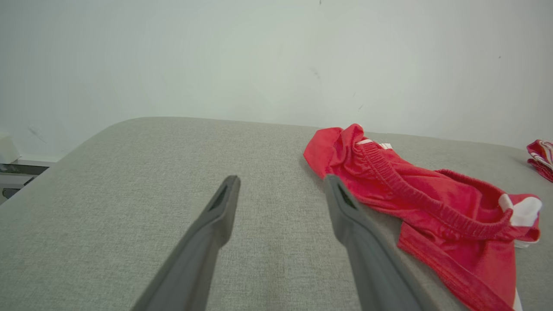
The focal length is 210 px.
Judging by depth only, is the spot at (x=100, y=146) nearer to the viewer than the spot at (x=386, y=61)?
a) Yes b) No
a
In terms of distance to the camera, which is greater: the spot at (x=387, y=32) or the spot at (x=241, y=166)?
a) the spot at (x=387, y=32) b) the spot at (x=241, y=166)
a
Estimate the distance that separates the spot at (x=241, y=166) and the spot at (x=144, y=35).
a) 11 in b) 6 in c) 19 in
c
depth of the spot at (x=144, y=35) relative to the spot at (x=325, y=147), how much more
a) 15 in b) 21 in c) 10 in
c
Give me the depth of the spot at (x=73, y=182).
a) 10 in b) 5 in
a
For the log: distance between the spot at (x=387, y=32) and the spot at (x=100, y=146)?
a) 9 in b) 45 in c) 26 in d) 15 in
c
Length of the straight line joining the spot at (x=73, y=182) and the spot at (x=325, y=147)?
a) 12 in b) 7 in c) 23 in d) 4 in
a
